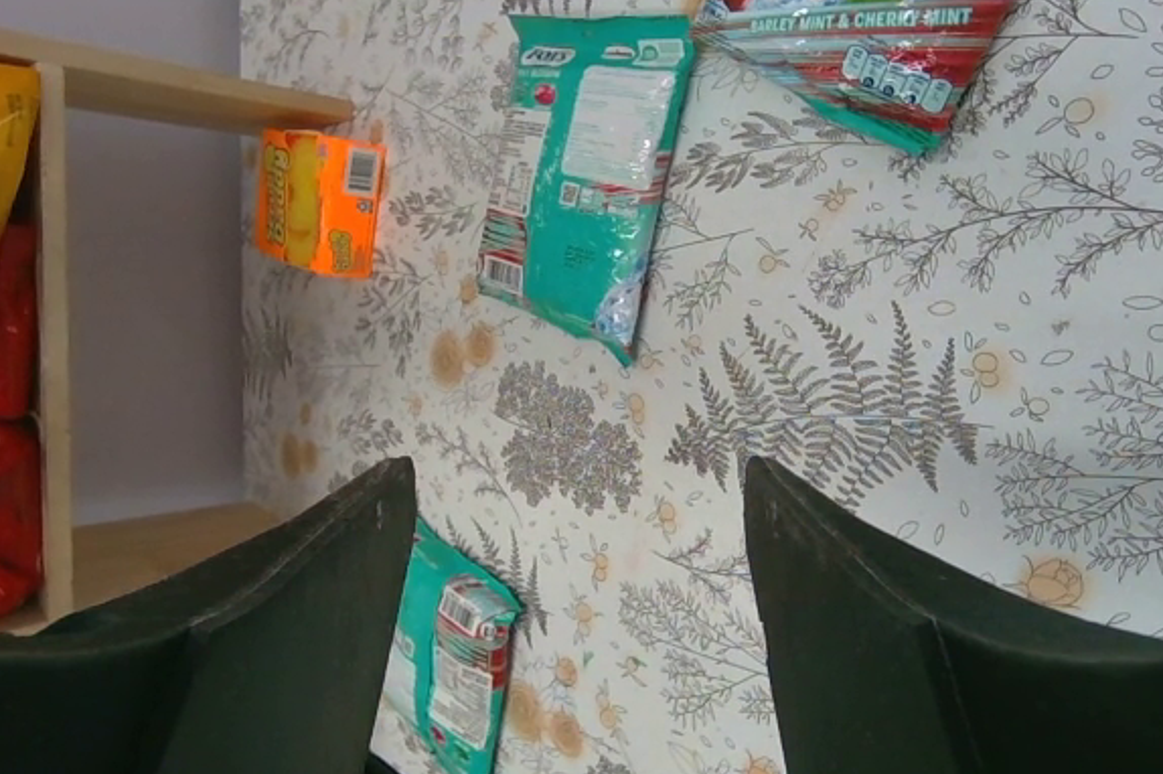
To centre the small orange packet at pixel (321, 181) in the photo, should the camera be panned left or right?
A: left B: right
=> A: left
Trimming one side off the image so that the small orange packet at pixel (321, 181) is cut out, which side goes, the left or right?
A: right B: left
=> B: left
